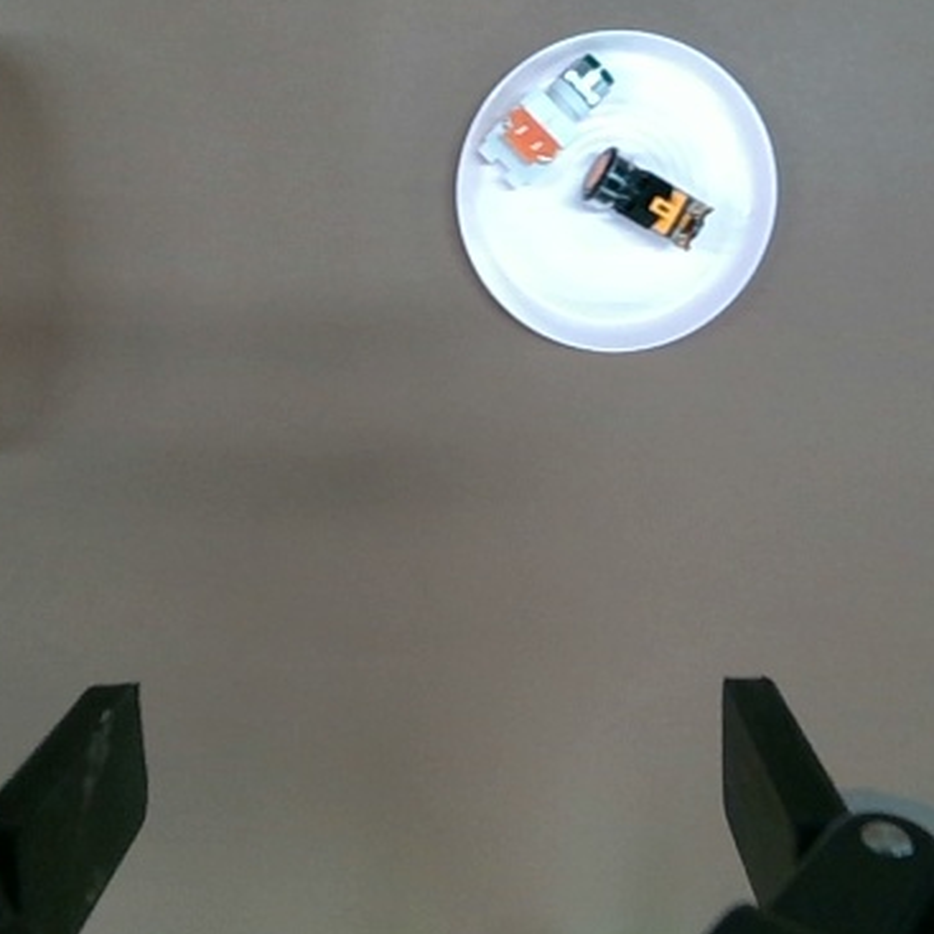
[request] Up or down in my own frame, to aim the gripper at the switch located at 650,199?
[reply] The gripper should go up.
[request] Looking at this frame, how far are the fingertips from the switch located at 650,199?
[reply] The gap is 42.9 cm.
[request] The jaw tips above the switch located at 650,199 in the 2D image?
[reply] No.
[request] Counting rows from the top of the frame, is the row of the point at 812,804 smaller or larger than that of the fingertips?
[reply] The row number is larger for the point at 812,804.
